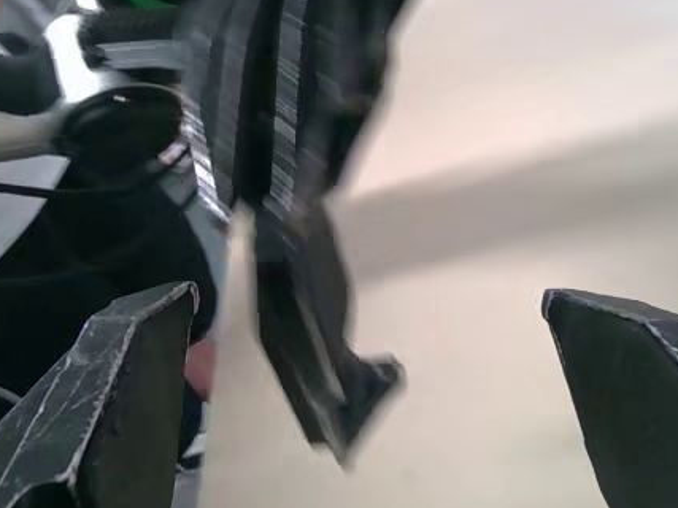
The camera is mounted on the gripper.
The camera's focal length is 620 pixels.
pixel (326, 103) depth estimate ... 4.6 in.
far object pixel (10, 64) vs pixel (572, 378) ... Pixel (10, 64).
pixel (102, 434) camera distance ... 2.5 in.
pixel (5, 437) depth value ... 2.5 in.
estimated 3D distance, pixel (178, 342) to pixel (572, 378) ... 2.4 in.
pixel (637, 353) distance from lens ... 3.1 in.
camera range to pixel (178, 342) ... 3.7 in.
